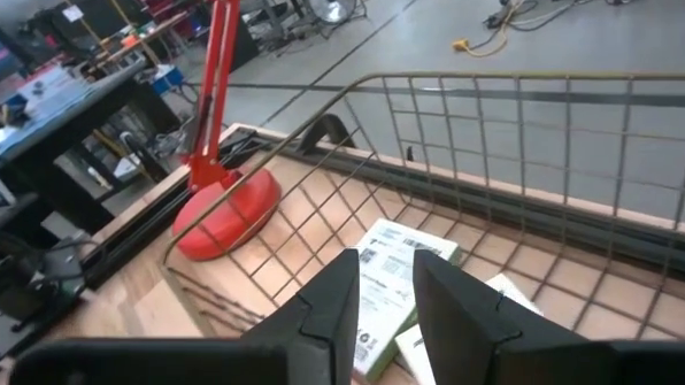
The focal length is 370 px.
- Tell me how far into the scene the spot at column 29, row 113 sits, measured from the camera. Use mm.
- Approximately 915 mm.
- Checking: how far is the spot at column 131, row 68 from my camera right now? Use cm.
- 99 cm from the camera.
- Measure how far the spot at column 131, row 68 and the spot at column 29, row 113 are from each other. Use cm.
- It's about 26 cm.
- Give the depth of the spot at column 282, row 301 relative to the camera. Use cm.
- It's roughly 34 cm from the lens.
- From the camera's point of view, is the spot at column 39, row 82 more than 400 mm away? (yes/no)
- yes
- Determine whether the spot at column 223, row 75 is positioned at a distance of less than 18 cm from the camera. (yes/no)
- no
